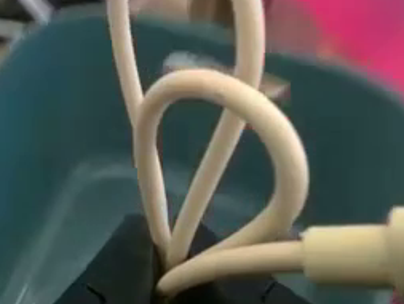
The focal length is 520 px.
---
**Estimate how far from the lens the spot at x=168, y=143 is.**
23.5 centimeters

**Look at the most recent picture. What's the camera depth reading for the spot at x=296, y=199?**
7.1 centimeters

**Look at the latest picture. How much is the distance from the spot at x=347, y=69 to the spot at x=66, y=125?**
11.5 centimeters

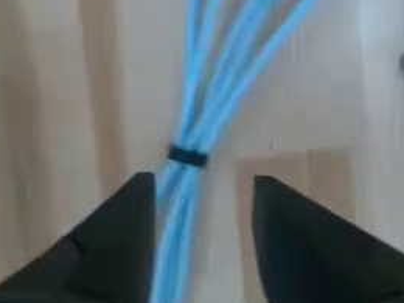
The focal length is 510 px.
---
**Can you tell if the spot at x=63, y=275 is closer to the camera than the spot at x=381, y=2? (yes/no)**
Yes

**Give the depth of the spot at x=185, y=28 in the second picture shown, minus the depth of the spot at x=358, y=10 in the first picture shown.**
-14.9 centimeters

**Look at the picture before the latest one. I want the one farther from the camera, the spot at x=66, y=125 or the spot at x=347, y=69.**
The spot at x=66, y=125

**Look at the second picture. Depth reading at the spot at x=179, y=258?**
17.7 centimeters

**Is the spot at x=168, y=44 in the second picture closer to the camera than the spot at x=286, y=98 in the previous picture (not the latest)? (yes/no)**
Yes

